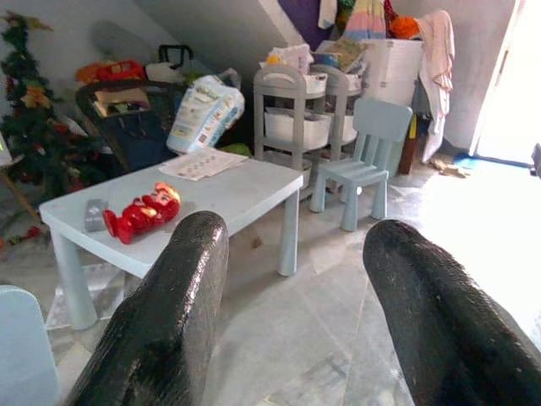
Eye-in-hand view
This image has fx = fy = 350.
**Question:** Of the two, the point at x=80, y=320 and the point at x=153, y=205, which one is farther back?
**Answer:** The point at x=80, y=320

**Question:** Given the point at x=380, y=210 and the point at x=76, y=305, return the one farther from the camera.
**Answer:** The point at x=380, y=210

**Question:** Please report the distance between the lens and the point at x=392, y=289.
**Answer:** About 3in

